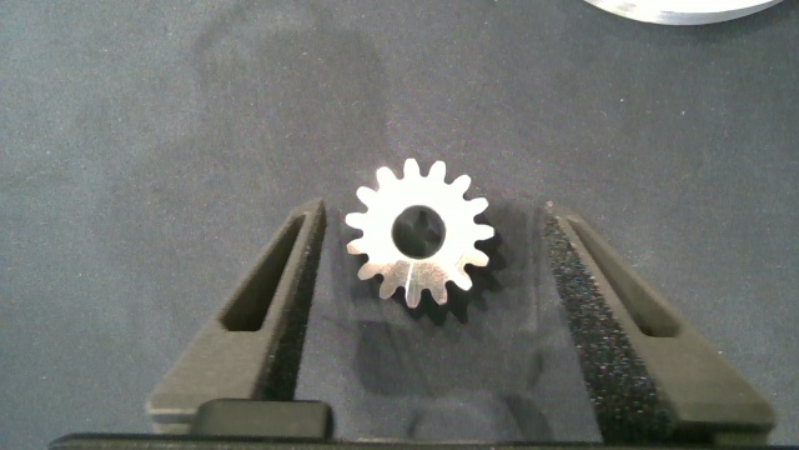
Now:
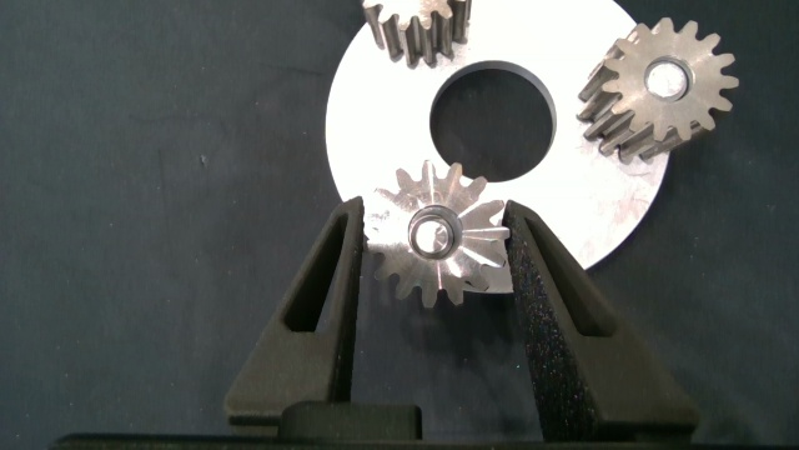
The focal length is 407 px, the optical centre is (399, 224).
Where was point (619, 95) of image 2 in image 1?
out of view
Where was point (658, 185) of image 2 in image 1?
out of view
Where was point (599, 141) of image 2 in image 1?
out of view
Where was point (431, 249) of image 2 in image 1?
moved
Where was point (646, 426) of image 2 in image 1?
on the gripper
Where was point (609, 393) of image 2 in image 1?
on the gripper
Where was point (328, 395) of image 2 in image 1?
on the gripper
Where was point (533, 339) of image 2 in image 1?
on the gripper
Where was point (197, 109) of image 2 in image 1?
out of view
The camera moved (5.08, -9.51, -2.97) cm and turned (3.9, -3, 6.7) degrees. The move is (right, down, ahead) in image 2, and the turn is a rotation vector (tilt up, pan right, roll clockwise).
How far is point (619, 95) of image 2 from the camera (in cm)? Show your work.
Same point in image 1: out of view, so can't triangulate
Depth ≈ 14.0 cm
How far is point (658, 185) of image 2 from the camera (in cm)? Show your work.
Same point in image 1: out of view, so can't triangulate
Depth ≈ 16.3 cm
